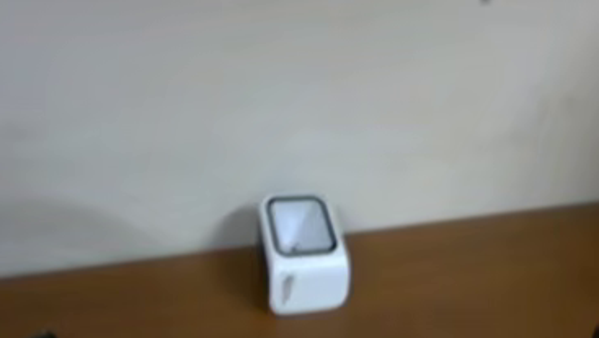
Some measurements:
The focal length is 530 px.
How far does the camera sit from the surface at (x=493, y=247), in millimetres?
730

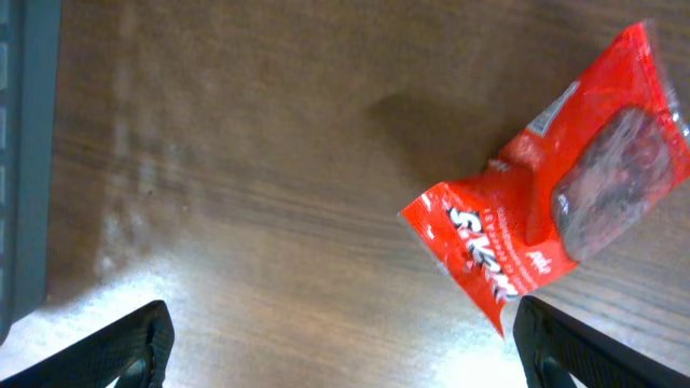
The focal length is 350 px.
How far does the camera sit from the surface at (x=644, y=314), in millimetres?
240

